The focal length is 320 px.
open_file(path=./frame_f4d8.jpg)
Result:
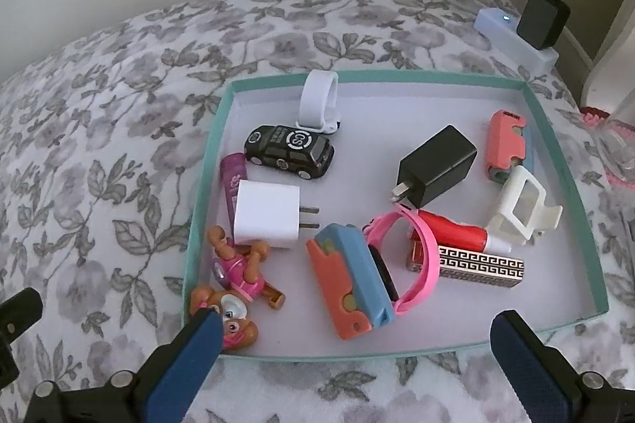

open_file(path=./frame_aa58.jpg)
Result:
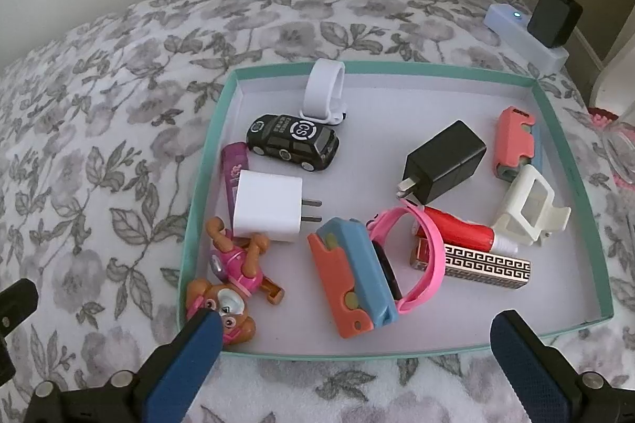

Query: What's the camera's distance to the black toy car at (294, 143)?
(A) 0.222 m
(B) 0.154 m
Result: (A) 0.222 m
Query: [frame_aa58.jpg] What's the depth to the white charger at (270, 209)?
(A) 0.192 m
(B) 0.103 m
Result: (A) 0.192 m
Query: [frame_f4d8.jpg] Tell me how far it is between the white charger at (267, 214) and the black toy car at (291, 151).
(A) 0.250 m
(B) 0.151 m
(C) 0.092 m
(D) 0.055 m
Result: (D) 0.055 m
